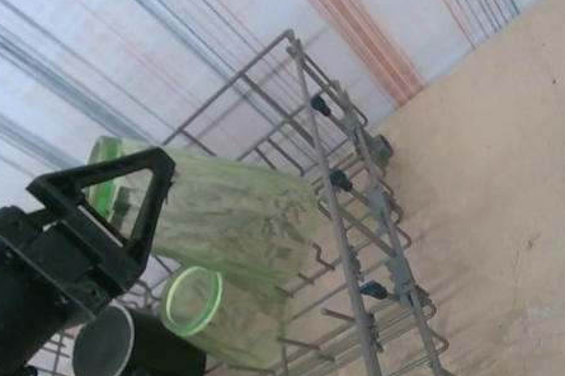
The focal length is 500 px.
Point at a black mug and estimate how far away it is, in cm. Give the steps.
Position in the image: (127, 353)
Endpoints: (75, 341), (203, 371)
Span in pixels = √((203 − 75)² + (371 − 341)²) = 131 px
Real span ≈ 12.1 cm
Distance from the camera = focal length × real span ÷ span in pixels = 500 × 12.1 ÷ 131 = 46.2 cm
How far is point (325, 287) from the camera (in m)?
0.503
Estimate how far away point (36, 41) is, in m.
0.482
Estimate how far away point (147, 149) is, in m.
0.278
